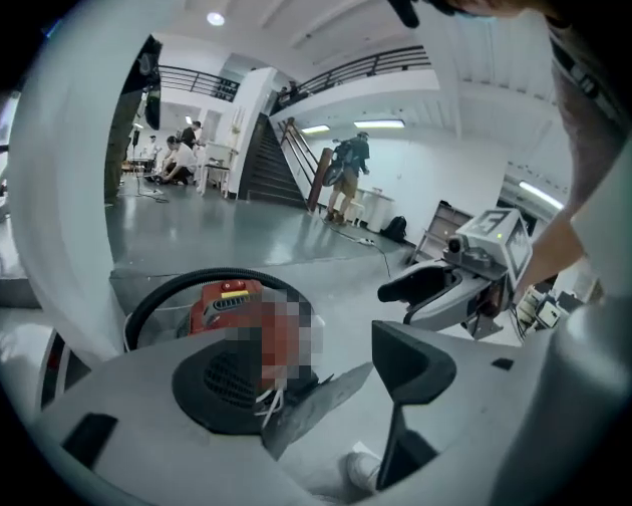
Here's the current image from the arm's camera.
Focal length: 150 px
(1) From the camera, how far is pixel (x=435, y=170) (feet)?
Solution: 7.1 ft.
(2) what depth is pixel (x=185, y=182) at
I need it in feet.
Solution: 7.3 ft.
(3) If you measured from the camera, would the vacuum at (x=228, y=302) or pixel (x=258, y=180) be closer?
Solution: The vacuum at (x=228, y=302).
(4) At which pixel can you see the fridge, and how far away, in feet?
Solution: There isn't a fridge in this view.
